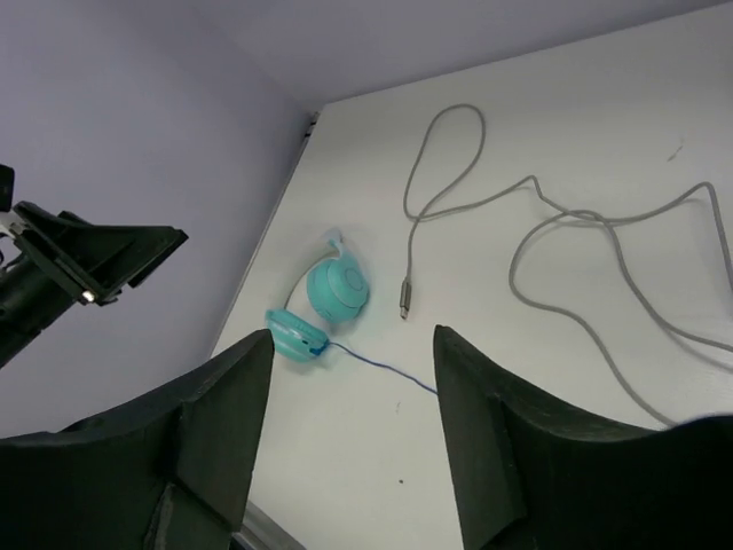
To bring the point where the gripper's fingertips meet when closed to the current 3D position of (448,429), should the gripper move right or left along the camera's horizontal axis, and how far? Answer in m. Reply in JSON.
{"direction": "right", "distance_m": 0.027}

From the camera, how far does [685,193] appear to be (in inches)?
16.13

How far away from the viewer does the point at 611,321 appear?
1.348 feet

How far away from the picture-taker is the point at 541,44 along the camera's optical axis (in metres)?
0.608

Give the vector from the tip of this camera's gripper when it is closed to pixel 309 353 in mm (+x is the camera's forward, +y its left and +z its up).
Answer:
(446, 72, -79)

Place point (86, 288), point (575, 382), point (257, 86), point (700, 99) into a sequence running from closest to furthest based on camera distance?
point (86, 288), point (575, 382), point (700, 99), point (257, 86)

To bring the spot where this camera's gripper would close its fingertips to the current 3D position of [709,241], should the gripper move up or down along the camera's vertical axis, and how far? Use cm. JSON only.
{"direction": "up", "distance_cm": 5.1}

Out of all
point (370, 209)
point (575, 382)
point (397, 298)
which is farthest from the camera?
point (370, 209)

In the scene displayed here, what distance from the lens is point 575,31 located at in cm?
57.1

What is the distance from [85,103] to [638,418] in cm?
84.1

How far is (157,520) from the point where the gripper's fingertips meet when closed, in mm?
87

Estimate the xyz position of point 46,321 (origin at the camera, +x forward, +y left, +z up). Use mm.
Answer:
(404, 291, -39)

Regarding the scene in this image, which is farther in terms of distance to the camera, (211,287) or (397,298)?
(211,287)

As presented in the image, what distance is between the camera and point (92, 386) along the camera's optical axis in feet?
2.462

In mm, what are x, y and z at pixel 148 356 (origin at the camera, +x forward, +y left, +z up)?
(808, 396, -141)

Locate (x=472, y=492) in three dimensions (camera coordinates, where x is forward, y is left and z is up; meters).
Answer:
(0.095, -0.022, -0.045)

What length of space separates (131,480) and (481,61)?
736 millimetres

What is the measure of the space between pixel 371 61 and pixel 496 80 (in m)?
0.235

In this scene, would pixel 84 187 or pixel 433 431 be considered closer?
pixel 433 431

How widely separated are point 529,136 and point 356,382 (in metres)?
0.374

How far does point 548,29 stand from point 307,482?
65.5cm

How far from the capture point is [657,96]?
0.471m

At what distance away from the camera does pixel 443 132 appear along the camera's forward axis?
0.662 metres

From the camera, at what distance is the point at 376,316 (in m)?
0.597

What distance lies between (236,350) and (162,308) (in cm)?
77.5

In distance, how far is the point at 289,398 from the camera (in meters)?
0.636
